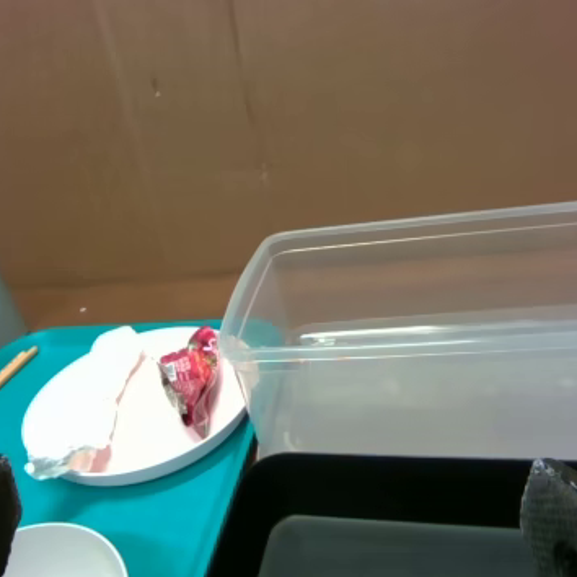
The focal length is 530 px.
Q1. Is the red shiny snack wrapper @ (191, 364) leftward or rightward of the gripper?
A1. I'm going with left.

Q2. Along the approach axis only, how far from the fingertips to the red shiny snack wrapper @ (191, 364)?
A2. It's 30.5cm.

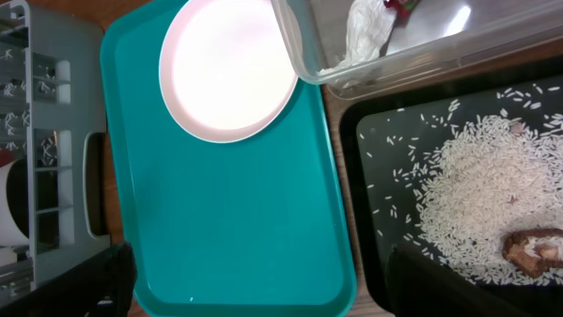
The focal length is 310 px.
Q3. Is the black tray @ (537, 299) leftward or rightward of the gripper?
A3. I'm going with right.

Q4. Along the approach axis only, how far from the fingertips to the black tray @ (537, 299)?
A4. It's 10.1cm.

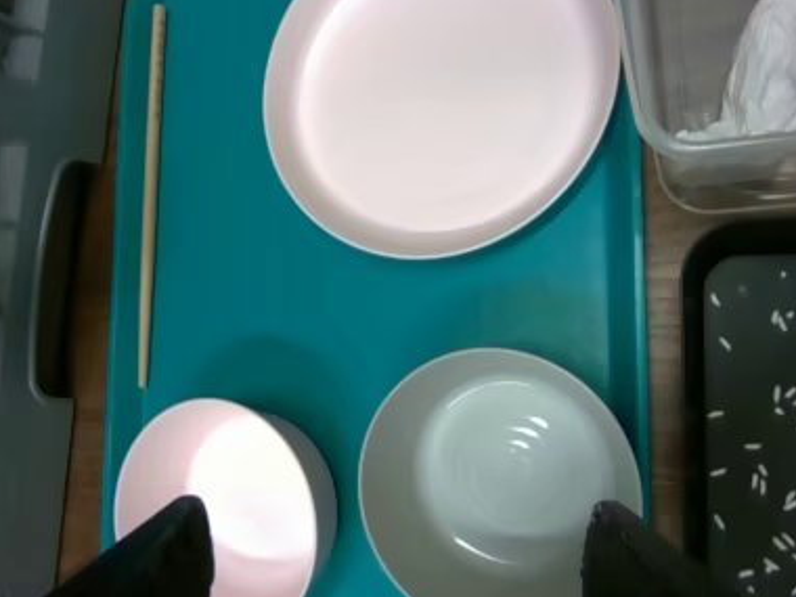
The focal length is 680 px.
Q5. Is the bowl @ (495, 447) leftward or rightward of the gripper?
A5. I'm going with right.

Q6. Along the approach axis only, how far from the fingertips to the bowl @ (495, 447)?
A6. It's 19.0cm.

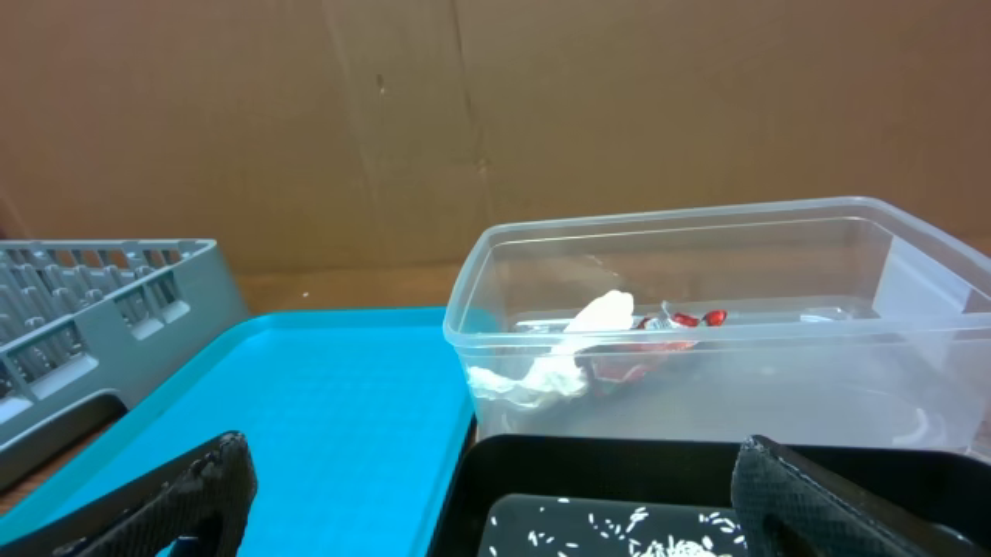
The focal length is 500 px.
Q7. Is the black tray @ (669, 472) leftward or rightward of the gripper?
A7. I'm going with right.

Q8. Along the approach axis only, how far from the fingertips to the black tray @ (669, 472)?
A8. It's 13.9cm.

